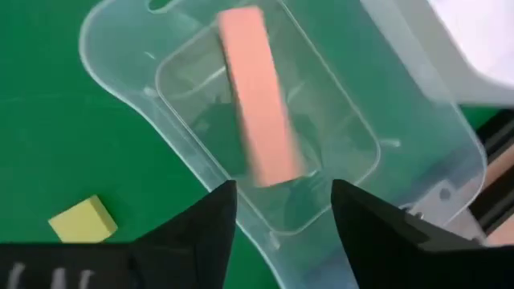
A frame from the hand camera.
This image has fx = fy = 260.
Input: The gripper should point straight at the salmon bar located at (259, 95). How far must it move in each in-plane direction?
Output: I'd say 10 millimeters to the left and 26 millimeters up.
Input: How far forward, along the gripper's axis, is the salmon bar located at (259, 95) from the tips of the jaws?
Output: Around 77 millimeters to go.
